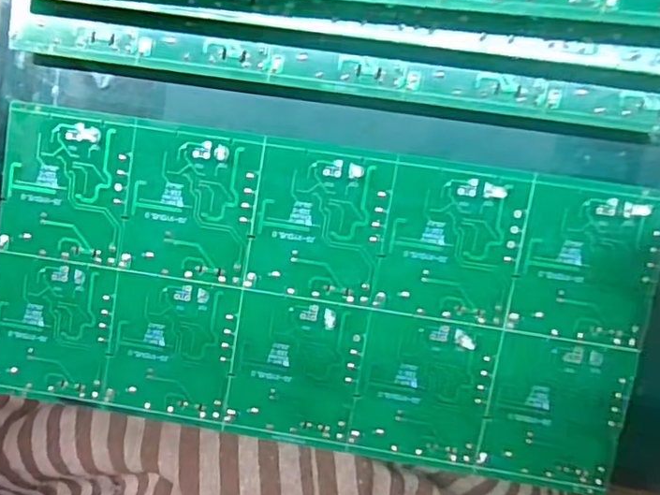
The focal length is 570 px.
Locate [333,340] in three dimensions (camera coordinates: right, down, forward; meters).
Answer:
(0.000, 0.033, 0.208)

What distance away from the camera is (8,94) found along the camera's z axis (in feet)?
0.632

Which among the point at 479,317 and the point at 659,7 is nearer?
the point at 659,7

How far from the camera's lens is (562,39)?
193 mm

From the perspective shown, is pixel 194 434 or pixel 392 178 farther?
pixel 194 434

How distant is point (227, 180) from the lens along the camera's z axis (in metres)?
0.198

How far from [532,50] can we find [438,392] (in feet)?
0.383

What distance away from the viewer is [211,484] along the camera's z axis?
23.8cm

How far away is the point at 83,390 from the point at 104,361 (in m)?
0.014

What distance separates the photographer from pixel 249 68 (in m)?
0.194

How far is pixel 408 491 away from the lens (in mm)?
265

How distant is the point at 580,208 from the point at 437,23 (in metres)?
0.079

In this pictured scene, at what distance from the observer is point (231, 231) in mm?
200

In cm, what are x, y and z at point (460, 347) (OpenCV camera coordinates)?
(4.4, 3.5, 21.2)

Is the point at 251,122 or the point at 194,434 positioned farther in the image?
the point at 194,434

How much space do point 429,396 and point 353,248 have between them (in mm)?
60

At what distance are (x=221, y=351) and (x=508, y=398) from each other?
0.338 ft

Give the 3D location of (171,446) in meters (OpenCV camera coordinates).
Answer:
(-0.070, 0.088, 0.243)

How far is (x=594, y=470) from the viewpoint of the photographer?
0.726 ft

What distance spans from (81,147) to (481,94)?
0.138 metres

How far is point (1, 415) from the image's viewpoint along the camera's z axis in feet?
0.944

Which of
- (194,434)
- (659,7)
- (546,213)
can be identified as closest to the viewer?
(659,7)

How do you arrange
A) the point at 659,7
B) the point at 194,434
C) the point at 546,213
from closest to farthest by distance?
the point at 659,7 < the point at 546,213 < the point at 194,434
